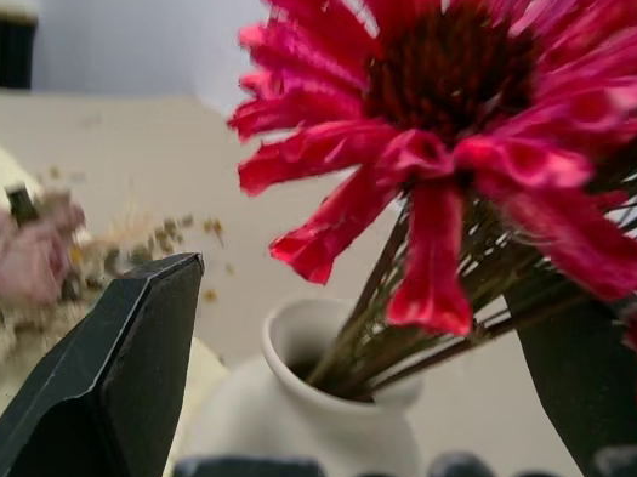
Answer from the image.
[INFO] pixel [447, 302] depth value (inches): 2.7
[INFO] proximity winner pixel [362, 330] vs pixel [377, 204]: pixel [377, 204]
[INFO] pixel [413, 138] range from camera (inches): 3.0
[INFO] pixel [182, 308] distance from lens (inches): 3.6
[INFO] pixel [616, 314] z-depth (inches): 3.0
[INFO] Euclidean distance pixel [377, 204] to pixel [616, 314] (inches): 1.6
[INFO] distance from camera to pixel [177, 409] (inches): 3.4
